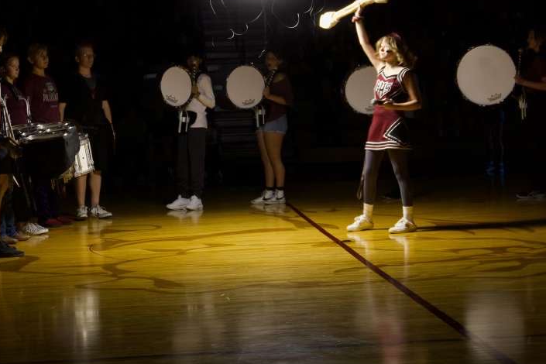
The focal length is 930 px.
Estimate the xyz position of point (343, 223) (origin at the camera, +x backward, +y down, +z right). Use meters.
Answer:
(-7.18, 0.32, 0.54)

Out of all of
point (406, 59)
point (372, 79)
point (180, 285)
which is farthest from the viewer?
point (372, 79)

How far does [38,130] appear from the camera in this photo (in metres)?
5.84

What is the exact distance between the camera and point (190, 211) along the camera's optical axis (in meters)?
8.30

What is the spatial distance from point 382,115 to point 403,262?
4.58ft

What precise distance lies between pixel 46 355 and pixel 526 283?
2355mm

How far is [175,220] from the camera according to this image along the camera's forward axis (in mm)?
7698

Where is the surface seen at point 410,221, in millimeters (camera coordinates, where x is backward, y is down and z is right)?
(-6550, 273, 960)

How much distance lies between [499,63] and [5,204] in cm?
414

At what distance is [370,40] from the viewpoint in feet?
40.3

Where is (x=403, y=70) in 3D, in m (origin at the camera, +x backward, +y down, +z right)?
(-6.26, -0.75, 0.88)

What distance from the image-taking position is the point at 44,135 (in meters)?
5.85

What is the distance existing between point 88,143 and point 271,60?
2066 millimetres

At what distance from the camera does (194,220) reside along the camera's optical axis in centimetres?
766

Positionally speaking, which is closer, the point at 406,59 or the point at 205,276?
the point at 205,276

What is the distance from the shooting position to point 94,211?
7874 millimetres

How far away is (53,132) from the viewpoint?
5.92 m

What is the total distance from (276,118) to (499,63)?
201 centimetres

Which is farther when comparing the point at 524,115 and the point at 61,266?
the point at 524,115

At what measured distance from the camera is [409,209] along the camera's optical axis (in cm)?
651

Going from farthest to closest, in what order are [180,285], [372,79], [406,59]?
[372,79], [406,59], [180,285]

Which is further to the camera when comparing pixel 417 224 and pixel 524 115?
pixel 524 115

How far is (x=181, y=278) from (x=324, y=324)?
135 cm
